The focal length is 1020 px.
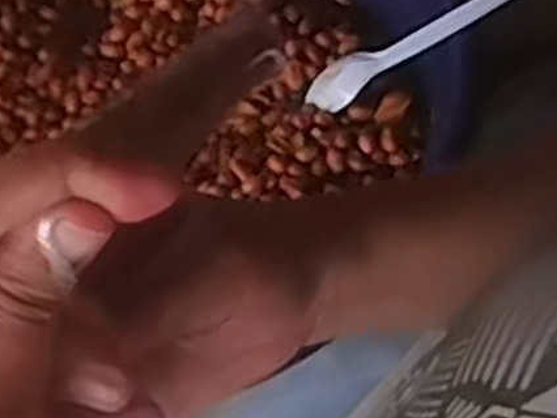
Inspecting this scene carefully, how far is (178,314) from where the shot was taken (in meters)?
0.27

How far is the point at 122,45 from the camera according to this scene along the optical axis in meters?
0.58

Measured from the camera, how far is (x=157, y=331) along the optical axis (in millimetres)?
267

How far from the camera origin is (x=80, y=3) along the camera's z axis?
23.81 inches

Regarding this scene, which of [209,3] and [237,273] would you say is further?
[209,3]

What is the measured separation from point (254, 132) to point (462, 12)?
0.420 ft

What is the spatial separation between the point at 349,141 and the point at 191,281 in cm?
25.5

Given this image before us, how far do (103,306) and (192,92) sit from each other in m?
0.06

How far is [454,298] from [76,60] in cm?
28.8

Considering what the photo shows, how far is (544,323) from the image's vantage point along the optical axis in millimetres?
300

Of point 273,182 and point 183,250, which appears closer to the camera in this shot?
point 183,250

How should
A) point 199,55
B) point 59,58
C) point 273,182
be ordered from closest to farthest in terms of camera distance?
point 199,55
point 273,182
point 59,58

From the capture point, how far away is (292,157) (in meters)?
0.52

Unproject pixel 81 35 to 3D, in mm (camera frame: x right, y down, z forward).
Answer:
(-108, -96, 584)

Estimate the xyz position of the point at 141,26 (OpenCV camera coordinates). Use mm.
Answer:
(-75, -102, 583)

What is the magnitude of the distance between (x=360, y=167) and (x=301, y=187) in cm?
3.2

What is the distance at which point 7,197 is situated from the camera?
0.683 feet

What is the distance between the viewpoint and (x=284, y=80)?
0.55 meters

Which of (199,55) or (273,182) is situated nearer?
(199,55)

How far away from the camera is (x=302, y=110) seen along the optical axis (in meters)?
0.54

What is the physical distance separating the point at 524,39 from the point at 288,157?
0.647 ft

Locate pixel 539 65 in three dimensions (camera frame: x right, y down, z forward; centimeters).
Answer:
(16.1, -8.9, 61.7)

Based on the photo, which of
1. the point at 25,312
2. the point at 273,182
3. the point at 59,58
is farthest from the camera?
the point at 59,58
